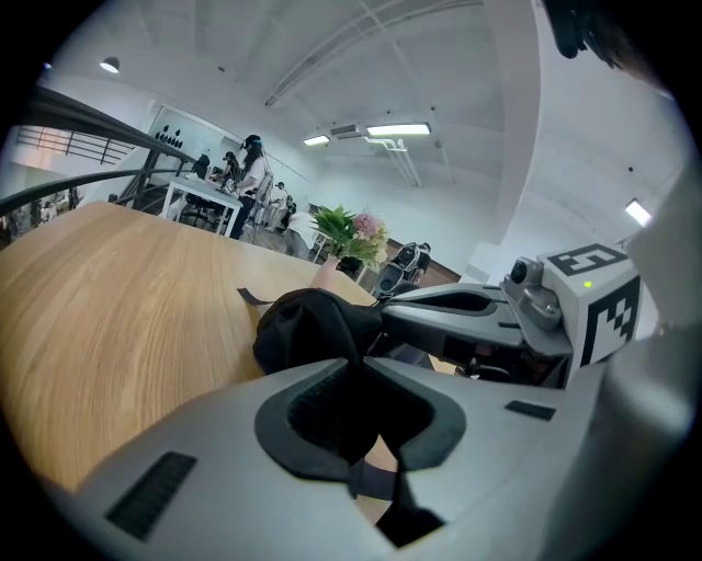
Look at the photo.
From the look of it, the spot at <437, 254> is two hundred ninety-seven centimetres from the camera.
Relative to the camera, the spot at <222, 309> sits at a depth of twenty-four centimetres.
Seen from the camera, the spot at <414, 150> lies at a depth of two hundred eighty-two centimetres.
Of the spot at <236, 228> and the spot at <306, 159>, the camera is closer to the spot at <236, 228>.
The depth of the spot at <206, 354> is sixteen centimetres.
As the crow flies, the spot at <222, 309> to the spot at <236, 228> is two hundred seven centimetres.
